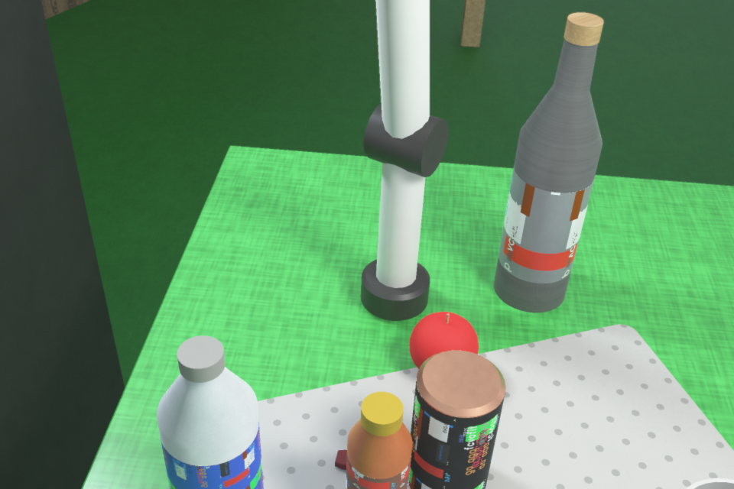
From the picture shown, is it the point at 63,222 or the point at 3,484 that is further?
the point at 63,222

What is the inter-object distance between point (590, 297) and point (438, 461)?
1.077 feet

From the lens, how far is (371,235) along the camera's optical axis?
940 mm

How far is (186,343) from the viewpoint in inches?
21.24

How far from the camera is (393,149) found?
0.715 m

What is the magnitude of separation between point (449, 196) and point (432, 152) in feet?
0.955

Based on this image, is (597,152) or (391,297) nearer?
(597,152)

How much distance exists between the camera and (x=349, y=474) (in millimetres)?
610

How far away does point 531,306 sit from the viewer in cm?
84.3

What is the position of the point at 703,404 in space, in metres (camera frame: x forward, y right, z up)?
(0.757, 0.310, -0.148)

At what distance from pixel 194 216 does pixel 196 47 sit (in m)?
1.111

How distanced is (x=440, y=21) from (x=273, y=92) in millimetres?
934

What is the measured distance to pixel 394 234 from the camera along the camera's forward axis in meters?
0.777

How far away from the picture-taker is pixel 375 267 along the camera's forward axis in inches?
33.09

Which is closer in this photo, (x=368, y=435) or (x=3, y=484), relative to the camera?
(x=368, y=435)

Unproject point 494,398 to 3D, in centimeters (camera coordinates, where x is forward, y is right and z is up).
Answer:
(59.2, 9.2, -11.1)

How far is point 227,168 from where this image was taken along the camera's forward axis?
1040 mm

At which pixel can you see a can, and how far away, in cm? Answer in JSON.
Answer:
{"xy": [455, 421], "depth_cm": 58.7}
